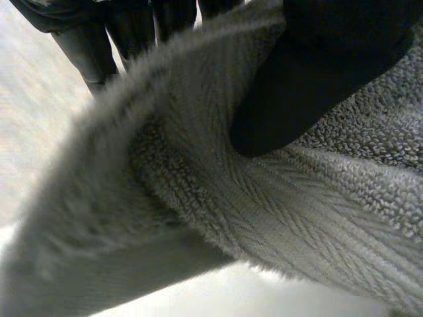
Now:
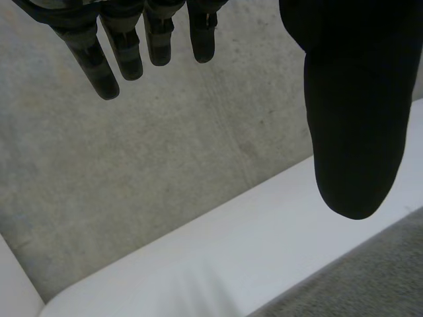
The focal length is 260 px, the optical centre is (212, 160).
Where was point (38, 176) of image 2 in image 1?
out of view
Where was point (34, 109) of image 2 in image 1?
out of view
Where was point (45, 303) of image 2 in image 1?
out of view
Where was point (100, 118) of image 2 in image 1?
out of view
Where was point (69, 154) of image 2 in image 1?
out of view
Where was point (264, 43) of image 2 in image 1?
out of view
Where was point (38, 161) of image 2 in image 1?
out of view
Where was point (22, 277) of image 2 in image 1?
out of view
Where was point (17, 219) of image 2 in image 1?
out of view
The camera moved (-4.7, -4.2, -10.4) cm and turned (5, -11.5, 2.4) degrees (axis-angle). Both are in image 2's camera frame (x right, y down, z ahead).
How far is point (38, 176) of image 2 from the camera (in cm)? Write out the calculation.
Same point in image 1: out of view, so can't triangulate
Depth by eye ≈ 57.6 cm
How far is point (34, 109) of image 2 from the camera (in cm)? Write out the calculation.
Same point in image 1: out of view, so can't triangulate
Depth by eye ≈ 56.7 cm
